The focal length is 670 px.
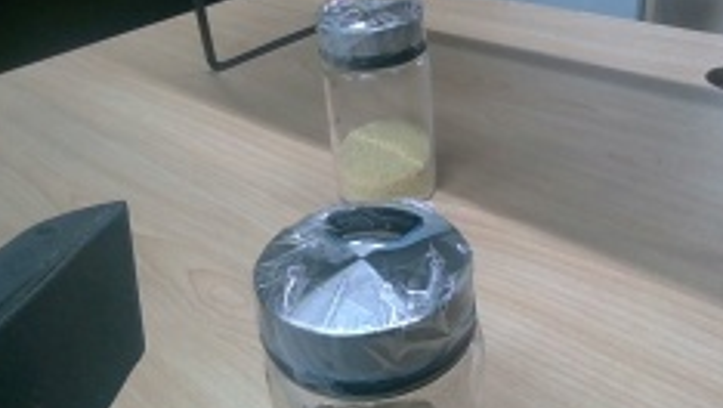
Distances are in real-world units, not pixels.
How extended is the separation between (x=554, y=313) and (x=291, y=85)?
353 mm

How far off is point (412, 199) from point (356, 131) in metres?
0.057

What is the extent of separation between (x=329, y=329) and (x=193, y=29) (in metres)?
0.675

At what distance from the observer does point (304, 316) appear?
0.529ft

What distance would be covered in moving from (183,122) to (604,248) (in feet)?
1.129

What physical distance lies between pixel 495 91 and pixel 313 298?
400 millimetres

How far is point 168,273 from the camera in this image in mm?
373

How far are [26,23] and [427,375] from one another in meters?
1.441

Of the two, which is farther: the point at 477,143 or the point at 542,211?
the point at 477,143

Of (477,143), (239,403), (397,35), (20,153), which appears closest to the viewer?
(239,403)

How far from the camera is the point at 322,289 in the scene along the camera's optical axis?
0.549 ft

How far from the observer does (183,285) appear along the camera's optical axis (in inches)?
14.25

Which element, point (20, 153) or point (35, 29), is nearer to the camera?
point (20, 153)

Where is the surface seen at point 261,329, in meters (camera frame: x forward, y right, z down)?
(0.174, -0.025, 0.032)

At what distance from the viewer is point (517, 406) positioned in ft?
0.879

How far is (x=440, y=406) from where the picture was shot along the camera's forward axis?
17.2cm

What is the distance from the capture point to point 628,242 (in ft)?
1.139

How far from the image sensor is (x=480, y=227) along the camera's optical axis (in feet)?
1.232

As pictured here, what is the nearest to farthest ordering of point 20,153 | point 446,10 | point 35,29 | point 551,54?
point 20,153 < point 551,54 < point 446,10 < point 35,29

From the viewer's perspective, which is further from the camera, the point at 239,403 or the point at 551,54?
the point at 551,54

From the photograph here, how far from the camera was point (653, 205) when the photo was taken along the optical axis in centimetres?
37.4

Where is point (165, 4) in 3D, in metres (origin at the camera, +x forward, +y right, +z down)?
(1.525, -0.439, -0.450)

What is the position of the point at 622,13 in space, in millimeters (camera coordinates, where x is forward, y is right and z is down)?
(1818, 729, -530)
